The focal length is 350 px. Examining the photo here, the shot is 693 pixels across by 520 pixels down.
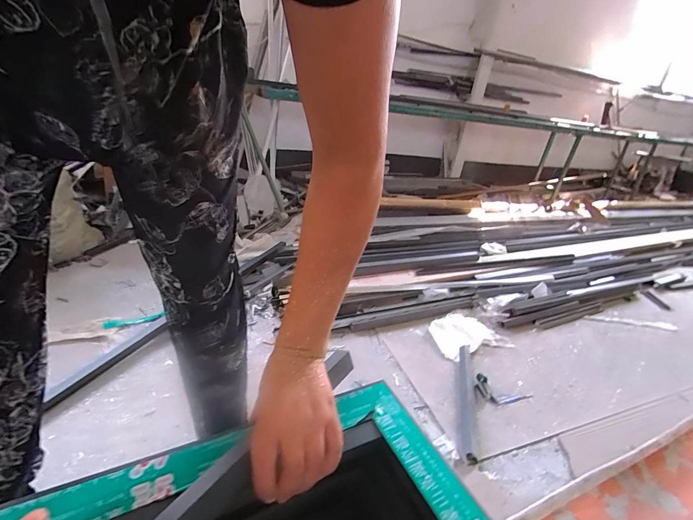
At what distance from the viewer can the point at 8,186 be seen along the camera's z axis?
1.315 feet

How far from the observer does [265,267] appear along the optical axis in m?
1.477

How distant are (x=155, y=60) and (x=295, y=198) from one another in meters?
1.776

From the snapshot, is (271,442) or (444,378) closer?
(271,442)

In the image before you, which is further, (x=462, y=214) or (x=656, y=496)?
(x=462, y=214)

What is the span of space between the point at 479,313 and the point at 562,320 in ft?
1.233

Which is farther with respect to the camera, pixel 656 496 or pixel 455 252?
pixel 455 252

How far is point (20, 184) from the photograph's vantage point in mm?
412

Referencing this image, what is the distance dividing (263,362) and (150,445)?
0.370 metres

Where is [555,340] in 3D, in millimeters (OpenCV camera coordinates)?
(767, 295, 1270)

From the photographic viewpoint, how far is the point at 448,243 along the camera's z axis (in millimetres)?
1936

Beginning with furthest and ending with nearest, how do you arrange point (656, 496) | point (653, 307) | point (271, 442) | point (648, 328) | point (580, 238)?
point (580, 238) → point (653, 307) → point (648, 328) → point (656, 496) → point (271, 442)

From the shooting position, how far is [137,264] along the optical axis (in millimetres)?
1449

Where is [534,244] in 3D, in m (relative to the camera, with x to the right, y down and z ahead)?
(1.269, -0.104, 2.333)

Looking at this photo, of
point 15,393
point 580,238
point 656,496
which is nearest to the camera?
point 15,393

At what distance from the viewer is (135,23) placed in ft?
1.264

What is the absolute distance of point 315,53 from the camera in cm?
25.2

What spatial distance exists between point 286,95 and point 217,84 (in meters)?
1.594

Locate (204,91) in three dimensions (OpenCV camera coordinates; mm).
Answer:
(-176, -208, 427)

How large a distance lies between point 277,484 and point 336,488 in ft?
0.495

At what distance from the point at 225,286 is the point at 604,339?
146.6 centimetres

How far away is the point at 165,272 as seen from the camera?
49.5 centimetres

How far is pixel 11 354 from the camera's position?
1.560 ft
